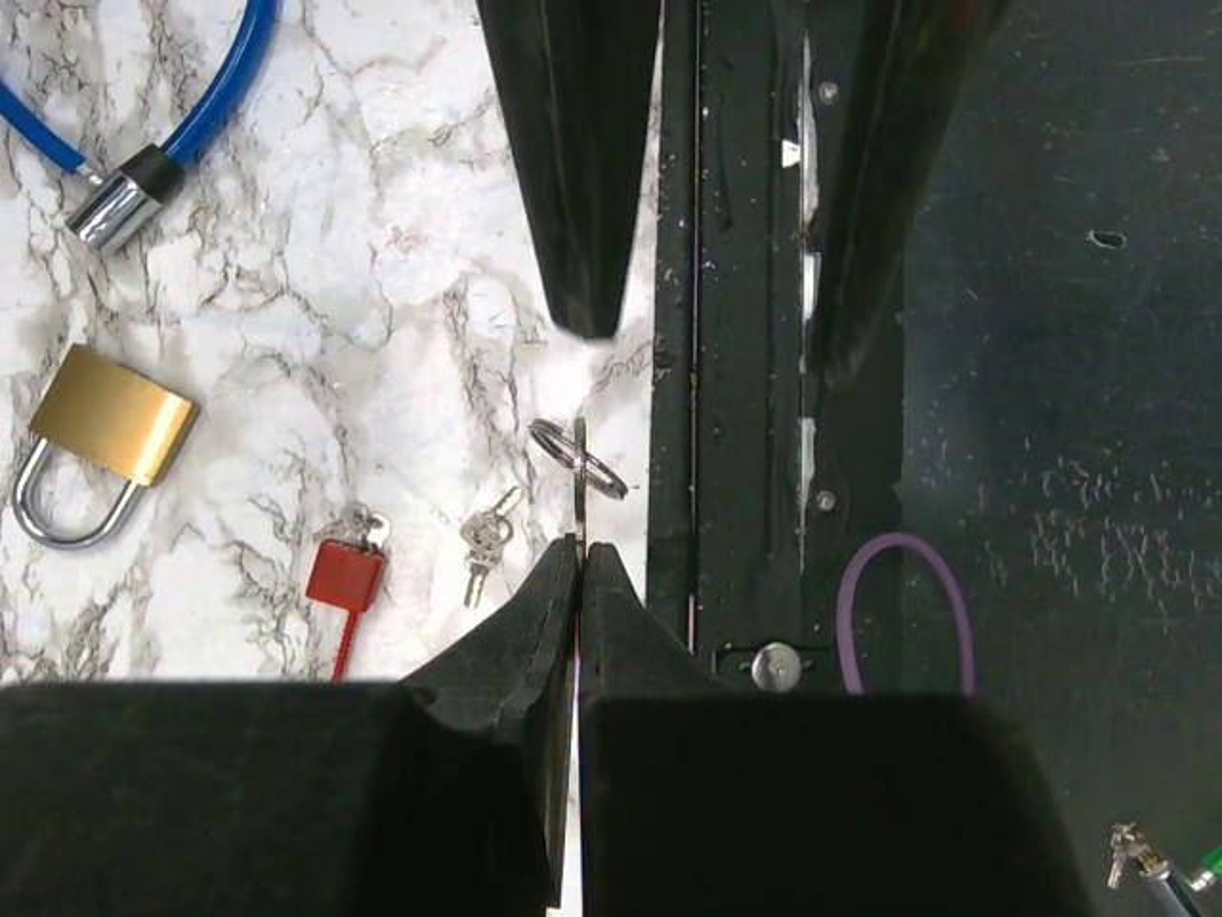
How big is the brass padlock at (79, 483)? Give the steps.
Physical span ≈ 10.3 cm
Edges: (48, 545), (136, 373)
Span in the image = √((136 − 48)² + (545 − 373)²) = 193 px
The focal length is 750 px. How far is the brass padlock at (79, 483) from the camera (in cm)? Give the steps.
Depth = focal length × physical span ÷ span in the image = 750 × 10.3 ÷ 193 = 40.0 cm
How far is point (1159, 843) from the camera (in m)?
0.463
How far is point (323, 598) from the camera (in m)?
0.389
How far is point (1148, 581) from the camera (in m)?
0.465
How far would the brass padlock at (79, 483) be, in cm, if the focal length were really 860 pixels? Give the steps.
Depth = focal length × physical span ÷ span in the image = 860 × 10.3 ÷ 193 = 45.9 cm
